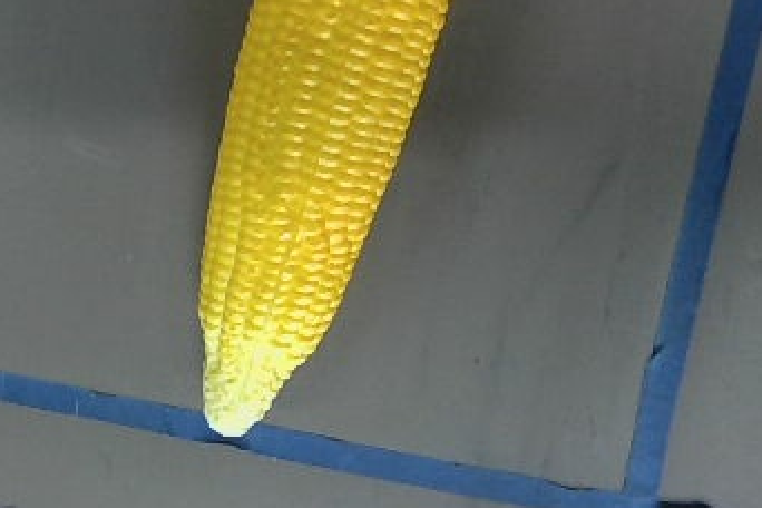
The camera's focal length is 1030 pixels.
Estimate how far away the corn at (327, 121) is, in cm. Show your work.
Real size ≈ 4.7 cm
Endpoints: (232, 92), (401, 144)
Apparent size = √((401 − 232)² + (144 − 92)²) = 177 px
Depth = focal length × real size / apparent size = 1030 × 4.7 / 177 = 27.4 cm
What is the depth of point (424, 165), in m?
0.30
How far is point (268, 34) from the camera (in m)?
0.27
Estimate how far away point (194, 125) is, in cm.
31.1
